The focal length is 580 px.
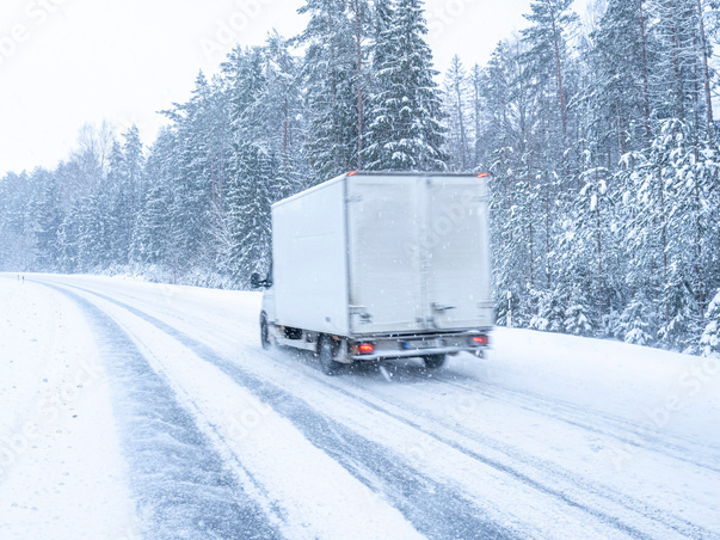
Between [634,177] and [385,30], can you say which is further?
[385,30]

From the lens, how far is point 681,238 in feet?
48.6

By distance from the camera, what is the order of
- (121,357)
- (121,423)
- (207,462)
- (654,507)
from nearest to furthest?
1. (654,507)
2. (207,462)
3. (121,423)
4. (121,357)

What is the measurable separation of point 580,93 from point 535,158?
25.1ft

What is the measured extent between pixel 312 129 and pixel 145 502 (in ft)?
76.6

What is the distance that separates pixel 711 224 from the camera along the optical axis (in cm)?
1414

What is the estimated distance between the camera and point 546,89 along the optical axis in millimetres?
31384

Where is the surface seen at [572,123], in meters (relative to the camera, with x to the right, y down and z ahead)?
(13.24, -9.24, 36.23)

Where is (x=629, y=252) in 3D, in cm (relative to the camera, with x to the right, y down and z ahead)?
(752, -53, 1651)

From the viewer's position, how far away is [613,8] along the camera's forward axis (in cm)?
2571

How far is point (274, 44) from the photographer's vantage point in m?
34.7

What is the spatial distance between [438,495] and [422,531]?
0.67m

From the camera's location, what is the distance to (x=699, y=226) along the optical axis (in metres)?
14.2

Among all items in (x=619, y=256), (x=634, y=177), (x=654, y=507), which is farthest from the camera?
(x=619, y=256)

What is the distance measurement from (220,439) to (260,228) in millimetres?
29178

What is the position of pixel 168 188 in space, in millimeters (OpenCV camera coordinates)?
(-17368, -7466, 51198)

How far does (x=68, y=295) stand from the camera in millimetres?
32713

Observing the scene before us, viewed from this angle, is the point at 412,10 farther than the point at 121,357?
Yes

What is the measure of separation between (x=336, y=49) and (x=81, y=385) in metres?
19.5

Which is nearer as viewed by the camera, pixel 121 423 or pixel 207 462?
pixel 207 462

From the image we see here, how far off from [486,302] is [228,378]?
457cm

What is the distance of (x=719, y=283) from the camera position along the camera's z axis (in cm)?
1475

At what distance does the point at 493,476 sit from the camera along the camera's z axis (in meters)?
5.26
